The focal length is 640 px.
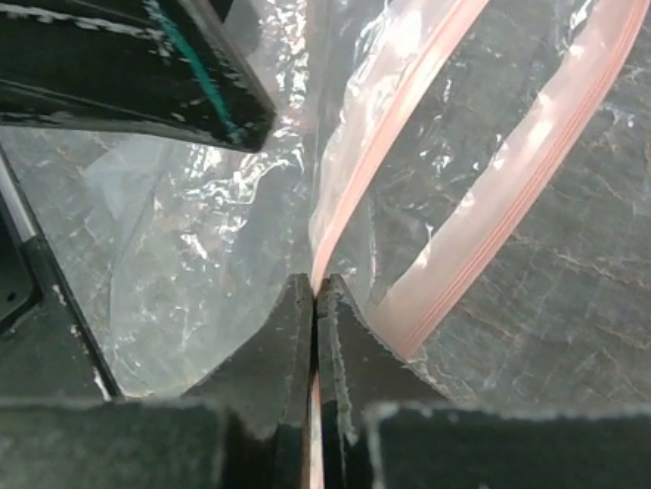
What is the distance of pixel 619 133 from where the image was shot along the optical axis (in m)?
0.331

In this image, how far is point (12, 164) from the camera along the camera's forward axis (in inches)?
18.36

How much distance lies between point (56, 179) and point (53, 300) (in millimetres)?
98

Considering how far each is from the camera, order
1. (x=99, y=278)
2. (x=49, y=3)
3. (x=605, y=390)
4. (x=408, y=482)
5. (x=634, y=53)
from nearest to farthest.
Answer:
(x=408, y=482), (x=49, y=3), (x=605, y=390), (x=634, y=53), (x=99, y=278)

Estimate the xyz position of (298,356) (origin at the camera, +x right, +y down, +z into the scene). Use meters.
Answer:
(-0.004, 0.017, 0.096)

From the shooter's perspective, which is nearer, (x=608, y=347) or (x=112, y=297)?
(x=608, y=347)

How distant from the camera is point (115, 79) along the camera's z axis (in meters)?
0.136

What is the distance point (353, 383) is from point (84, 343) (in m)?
0.323

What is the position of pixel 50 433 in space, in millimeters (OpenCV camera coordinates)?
(-14, 10, 33)

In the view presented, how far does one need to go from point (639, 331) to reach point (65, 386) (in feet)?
0.972

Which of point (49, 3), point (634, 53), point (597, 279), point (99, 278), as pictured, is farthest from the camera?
point (99, 278)

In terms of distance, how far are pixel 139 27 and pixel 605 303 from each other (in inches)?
9.61

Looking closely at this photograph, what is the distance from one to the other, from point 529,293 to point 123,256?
23.1 centimetres

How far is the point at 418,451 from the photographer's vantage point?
0.108ft

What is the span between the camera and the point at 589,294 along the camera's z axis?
29.7 centimetres

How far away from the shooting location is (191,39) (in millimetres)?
133

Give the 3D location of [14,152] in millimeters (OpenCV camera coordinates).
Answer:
(-233, -69, 472)

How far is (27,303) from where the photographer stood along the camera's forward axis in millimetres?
389

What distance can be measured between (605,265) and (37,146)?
0.392 meters

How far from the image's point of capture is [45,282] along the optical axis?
399mm

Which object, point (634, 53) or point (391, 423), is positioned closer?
point (391, 423)

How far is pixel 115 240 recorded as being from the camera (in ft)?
1.309
